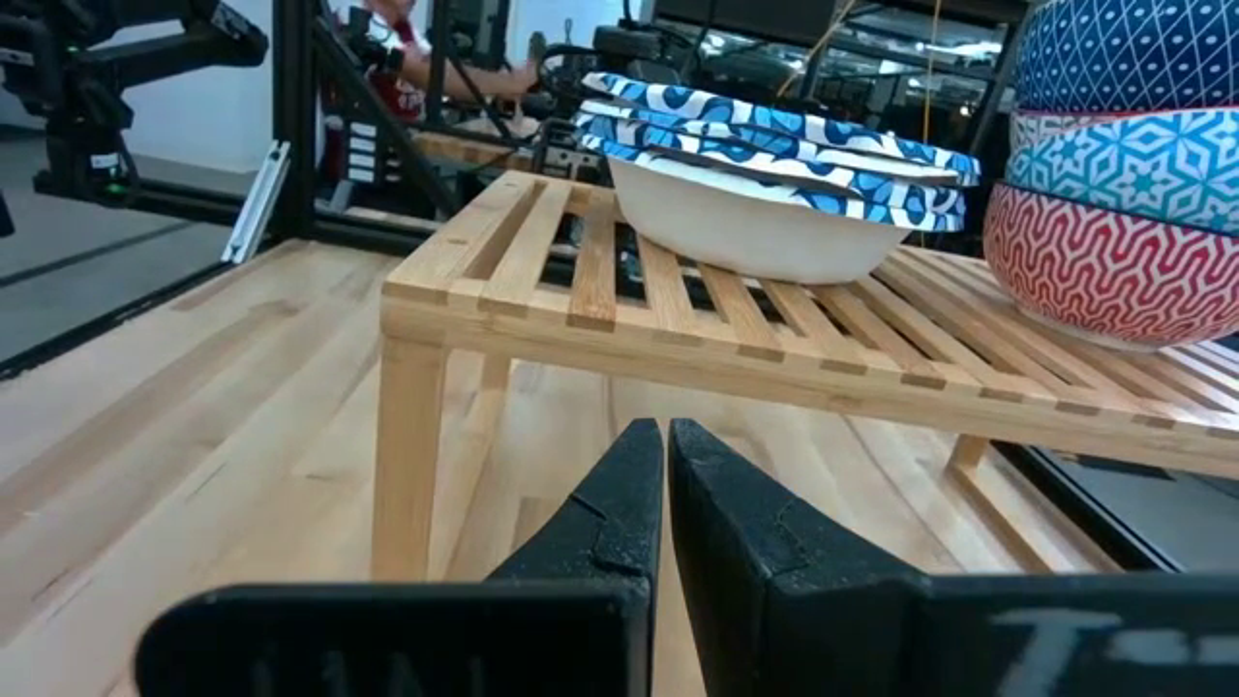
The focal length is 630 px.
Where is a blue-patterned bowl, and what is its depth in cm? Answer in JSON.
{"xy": [1116, 55], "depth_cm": 24.6}
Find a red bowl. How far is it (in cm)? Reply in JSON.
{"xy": [1125, 279], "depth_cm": 25.5}
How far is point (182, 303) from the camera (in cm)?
52.3
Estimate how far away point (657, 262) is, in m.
0.261
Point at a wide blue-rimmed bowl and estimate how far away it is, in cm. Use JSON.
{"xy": [686, 103], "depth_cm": 22.6}
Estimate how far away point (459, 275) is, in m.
0.202
